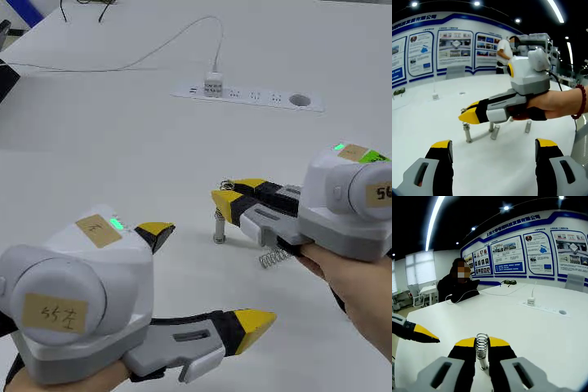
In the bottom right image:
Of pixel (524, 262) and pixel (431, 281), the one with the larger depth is pixel (431, 281).
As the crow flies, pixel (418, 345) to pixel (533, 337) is 0.3 meters.
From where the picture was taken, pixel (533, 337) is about 0.2 meters away.
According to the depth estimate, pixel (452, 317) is 0.3 meters from the camera.
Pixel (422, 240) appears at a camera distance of 2.4 meters.
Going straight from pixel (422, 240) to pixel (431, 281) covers 2.2 meters.
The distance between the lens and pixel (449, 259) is 4.1 meters.
